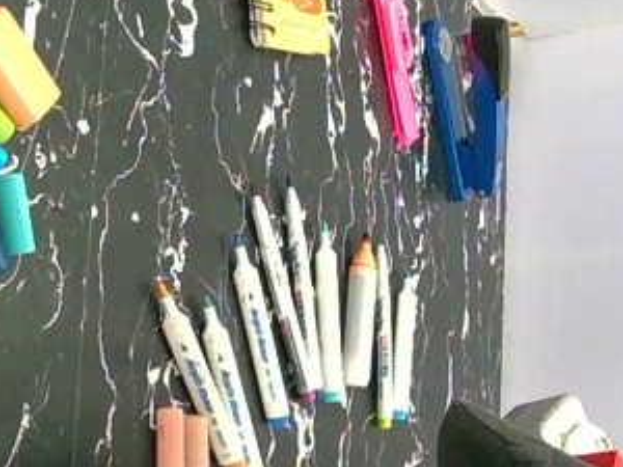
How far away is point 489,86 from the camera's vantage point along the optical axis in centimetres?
68.9

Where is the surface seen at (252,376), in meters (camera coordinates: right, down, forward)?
(-0.033, 0.079, 0.444)

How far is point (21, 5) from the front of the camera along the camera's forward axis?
31.5 centimetres

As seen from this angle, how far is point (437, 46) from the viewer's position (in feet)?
2.277

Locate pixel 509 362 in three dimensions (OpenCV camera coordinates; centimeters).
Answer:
(20.3, 13.4, 86.7)

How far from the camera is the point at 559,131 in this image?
91.6cm

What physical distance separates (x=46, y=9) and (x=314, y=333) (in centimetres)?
24.7

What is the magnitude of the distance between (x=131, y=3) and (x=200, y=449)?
21.1 cm

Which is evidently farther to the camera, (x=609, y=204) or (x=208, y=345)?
(x=609, y=204)

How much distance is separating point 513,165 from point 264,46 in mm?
517

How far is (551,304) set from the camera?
34.38 inches

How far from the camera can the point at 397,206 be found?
0.627m

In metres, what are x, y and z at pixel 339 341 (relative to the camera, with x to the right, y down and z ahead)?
(0.018, 0.071, 0.538)

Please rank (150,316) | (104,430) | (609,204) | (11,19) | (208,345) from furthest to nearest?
(609,204) > (208,345) > (150,316) > (104,430) > (11,19)

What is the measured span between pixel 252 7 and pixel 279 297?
159 mm

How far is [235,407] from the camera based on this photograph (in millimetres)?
411

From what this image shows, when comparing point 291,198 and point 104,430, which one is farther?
point 291,198

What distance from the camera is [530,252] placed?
896 mm

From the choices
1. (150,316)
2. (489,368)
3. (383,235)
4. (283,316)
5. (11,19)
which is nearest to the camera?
(11,19)

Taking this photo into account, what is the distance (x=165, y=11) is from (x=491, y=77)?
1.180ft

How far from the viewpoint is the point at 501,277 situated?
850mm

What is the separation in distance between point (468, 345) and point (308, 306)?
31.0 centimetres

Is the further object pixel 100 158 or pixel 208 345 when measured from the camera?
pixel 208 345
